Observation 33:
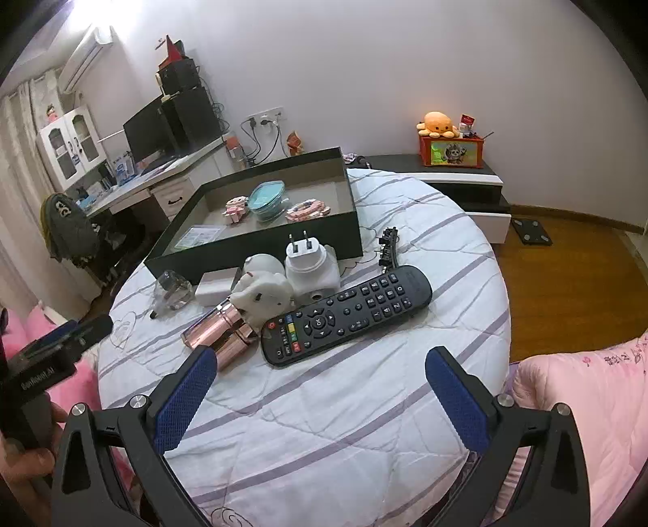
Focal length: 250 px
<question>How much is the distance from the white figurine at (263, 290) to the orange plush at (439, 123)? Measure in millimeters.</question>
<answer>1193</answer>
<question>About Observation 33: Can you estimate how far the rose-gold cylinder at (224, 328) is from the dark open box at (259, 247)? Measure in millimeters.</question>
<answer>99</answer>
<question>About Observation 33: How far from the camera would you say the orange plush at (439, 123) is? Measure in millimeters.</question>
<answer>916</answer>
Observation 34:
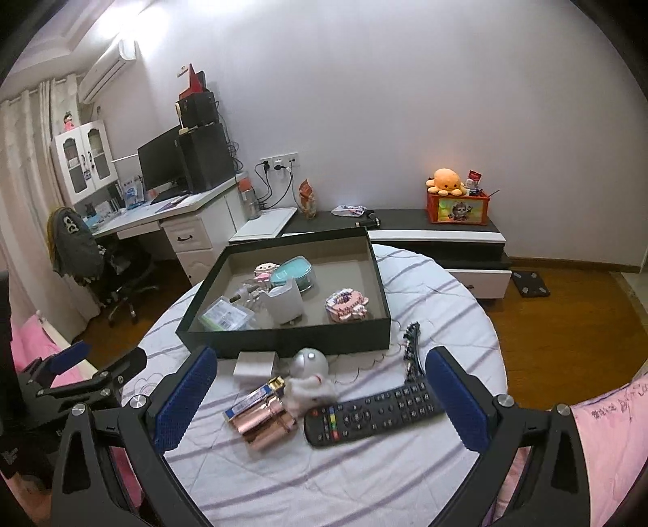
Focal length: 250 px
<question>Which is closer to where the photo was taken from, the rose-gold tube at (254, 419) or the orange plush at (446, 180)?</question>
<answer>rose-gold tube</answer>
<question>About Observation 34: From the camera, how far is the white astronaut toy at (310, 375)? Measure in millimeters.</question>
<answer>239</answer>
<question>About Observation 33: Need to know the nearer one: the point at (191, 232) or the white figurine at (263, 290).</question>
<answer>white figurine at (263, 290)</answer>
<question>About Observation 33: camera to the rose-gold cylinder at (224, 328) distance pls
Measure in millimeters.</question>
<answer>196</answer>
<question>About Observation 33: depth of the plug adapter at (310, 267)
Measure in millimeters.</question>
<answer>215</answer>
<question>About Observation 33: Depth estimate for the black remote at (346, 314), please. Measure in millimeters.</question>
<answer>202</answer>
